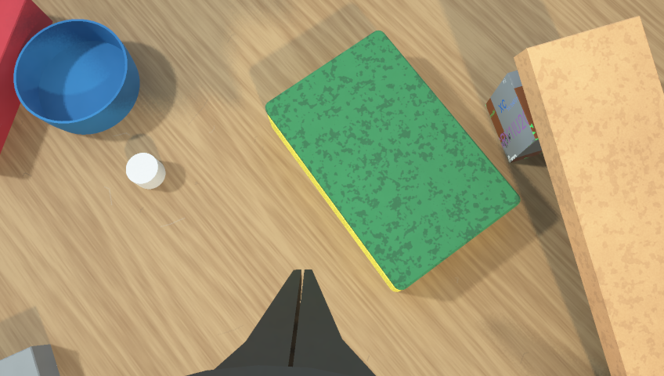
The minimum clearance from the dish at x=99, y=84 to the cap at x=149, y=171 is 2.6 cm.
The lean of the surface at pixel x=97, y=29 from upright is 3°.
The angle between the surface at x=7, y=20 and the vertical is 90°.
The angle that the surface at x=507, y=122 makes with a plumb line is 0°.
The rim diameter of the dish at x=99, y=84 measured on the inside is 5.6 cm.
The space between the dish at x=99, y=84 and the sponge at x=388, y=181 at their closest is 7.5 cm.
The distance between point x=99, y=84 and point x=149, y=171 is 6.4 cm.
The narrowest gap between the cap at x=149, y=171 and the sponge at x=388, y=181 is 6.1 cm.
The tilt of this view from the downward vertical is 14°.
